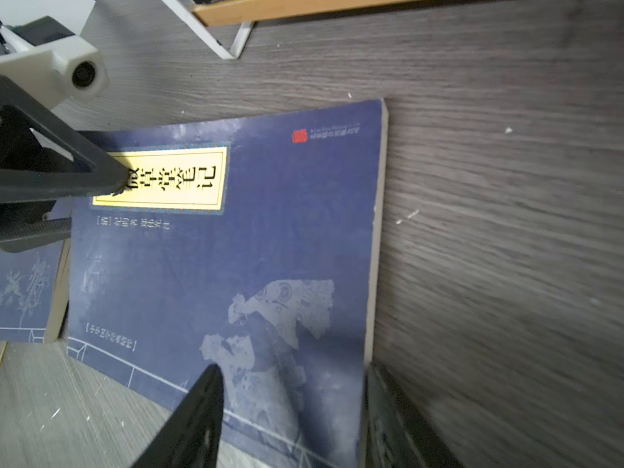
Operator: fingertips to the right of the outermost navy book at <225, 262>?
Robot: Yes.
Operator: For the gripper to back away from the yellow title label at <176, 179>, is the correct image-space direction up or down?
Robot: down
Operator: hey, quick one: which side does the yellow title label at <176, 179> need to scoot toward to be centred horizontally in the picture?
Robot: right
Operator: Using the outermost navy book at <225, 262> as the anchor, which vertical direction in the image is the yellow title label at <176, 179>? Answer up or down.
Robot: up
